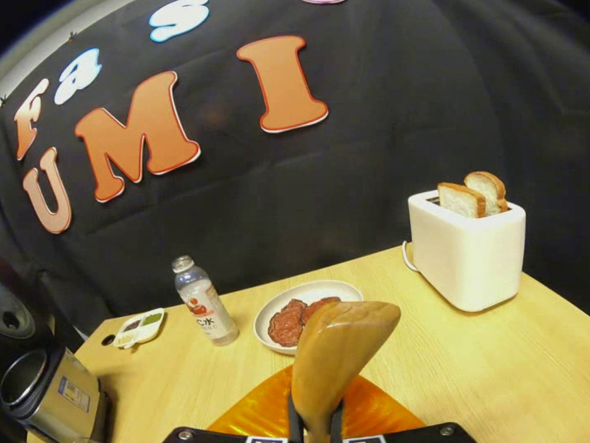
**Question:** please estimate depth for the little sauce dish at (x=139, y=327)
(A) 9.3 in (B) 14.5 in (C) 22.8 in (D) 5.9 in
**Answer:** (C)

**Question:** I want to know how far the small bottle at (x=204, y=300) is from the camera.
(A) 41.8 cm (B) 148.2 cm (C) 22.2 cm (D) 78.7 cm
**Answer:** (A)

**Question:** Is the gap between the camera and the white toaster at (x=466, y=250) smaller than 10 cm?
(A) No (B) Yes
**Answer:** (A)

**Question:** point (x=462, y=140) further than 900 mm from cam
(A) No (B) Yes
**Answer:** (A)

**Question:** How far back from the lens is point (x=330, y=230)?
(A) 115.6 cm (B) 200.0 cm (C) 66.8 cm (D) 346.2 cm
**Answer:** (C)

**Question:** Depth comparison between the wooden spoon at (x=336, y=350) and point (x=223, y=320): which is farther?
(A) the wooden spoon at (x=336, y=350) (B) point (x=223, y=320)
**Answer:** (B)

